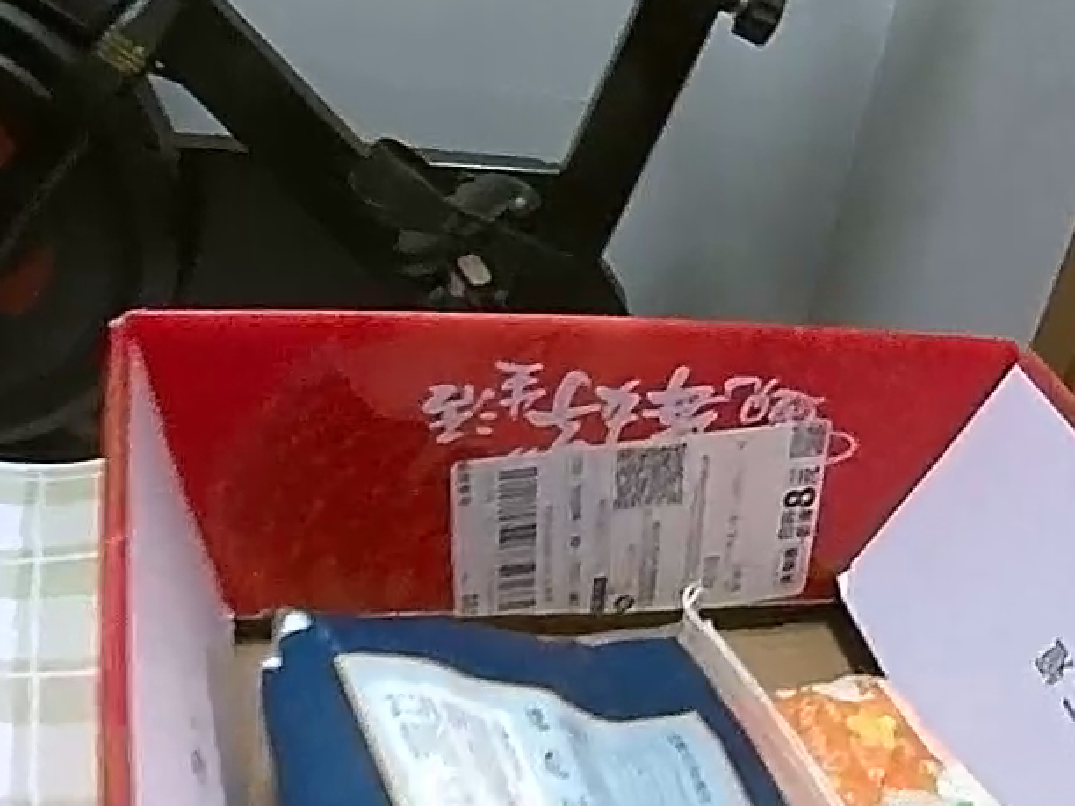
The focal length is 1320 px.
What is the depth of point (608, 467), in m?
0.428
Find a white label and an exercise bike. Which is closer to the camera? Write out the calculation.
White label: pixel (578, 525), depth ≈ 43.9 cm
Exercise bike: pixel (51, 201), depth ≈ 106.0 cm
Compare the depths: 43.9 < 106.0
Closer to the camera: white label
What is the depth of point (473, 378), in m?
0.398
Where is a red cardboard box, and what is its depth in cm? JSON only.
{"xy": [988, 557], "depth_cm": 42.4}
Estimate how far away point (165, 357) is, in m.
0.371
